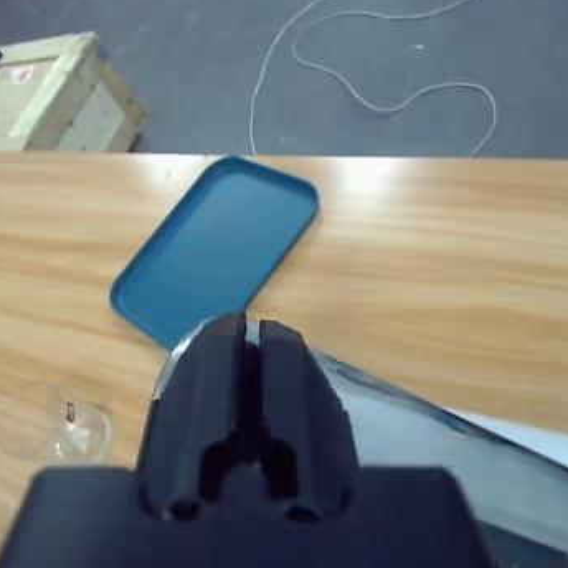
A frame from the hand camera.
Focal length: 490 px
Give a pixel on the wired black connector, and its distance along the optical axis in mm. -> Not in frame
